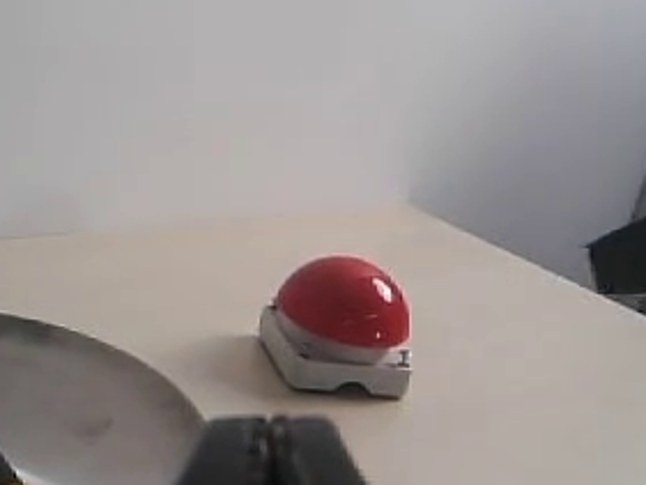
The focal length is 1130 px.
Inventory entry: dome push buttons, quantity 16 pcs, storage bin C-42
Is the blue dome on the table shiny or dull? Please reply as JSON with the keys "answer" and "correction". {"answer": "shiny", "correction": "The dome is red, not blue."}
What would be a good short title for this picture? Big Button on a Table
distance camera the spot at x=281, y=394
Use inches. Estimated at 28.3 in.
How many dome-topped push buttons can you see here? Just one
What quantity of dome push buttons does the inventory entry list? 16 pcs
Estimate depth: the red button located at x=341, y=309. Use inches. Maybe 27.9 in.
